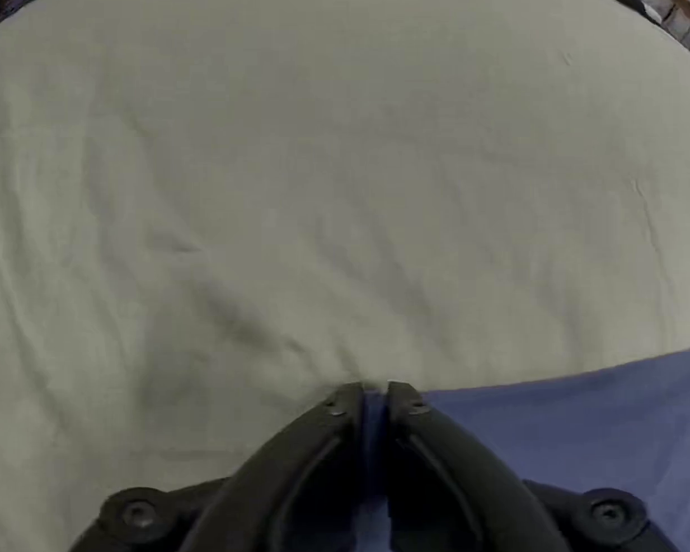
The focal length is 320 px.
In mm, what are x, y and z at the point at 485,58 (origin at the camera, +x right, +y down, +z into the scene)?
(109, -171, 195)

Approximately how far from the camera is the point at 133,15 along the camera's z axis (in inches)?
7.65

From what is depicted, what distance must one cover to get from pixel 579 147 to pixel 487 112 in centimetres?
7.6

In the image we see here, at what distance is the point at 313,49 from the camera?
0.588 feet

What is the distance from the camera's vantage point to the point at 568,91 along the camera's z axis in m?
0.196

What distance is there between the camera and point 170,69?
0.167 m

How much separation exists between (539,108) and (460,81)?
0.064 m

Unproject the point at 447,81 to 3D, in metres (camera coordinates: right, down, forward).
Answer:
(0.068, -0.129, 0.178)

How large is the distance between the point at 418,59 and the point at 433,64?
0.037 ft

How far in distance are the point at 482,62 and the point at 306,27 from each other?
13.8 centimetres

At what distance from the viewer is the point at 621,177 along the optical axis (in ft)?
0.550

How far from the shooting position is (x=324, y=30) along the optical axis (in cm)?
18.9

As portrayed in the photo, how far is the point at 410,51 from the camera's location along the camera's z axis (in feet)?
0.614

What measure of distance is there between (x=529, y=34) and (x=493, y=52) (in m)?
0.094

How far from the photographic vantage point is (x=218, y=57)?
0.172m

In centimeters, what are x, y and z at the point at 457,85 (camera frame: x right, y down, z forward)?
(7.4, -12.6, 17.8)

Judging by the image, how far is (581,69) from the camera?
21.5cm

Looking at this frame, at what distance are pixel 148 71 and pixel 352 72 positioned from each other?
146 mm
